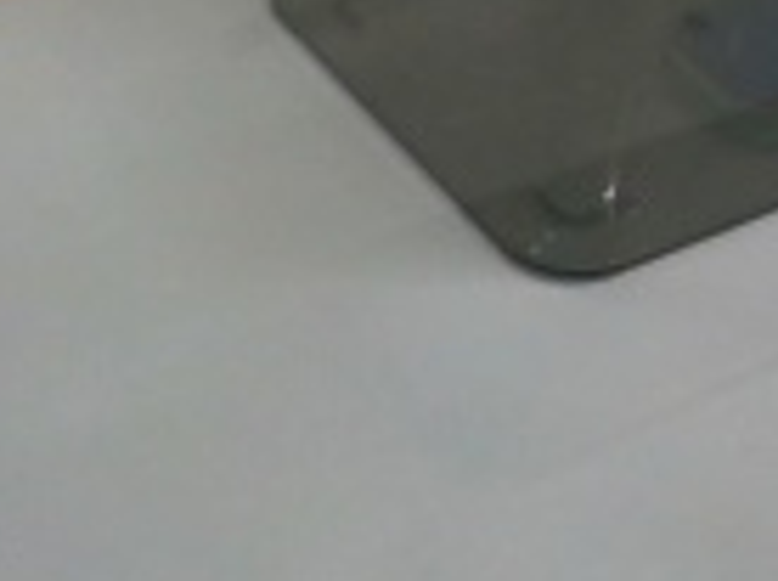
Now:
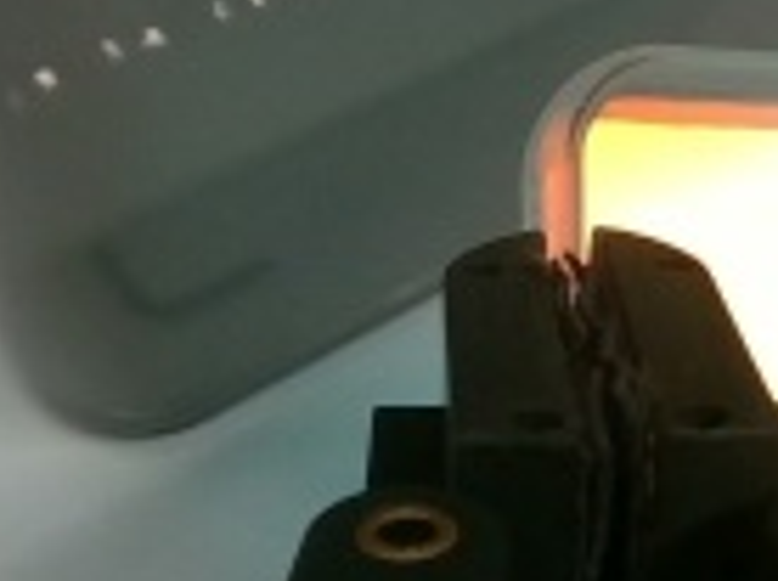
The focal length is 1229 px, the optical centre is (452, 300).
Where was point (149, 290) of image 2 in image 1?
[617, 150]
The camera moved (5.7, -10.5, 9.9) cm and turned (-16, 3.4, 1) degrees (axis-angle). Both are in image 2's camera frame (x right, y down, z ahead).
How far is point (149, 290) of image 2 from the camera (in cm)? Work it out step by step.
Match in image 1: (617, 150)
Lens distortion: small
With the camera's turn undone = (617, 150) rotated by (16, -3.4, -1) degrees = (547, -221)
Parallax in y = -221 − 290 = -511 px
Pixels from centre = -221 − 300 = -521 px
Depth = (focal length × move down − pixels from centre × move ahead) ÷ parallax = (1229 × (-10.5) − (-521) × 9.9) ÷ (-511) = (-12904.5 − (-5157.9)) ÷ (-511) = -7746.6 ÷ (-511) = 15.2 cm
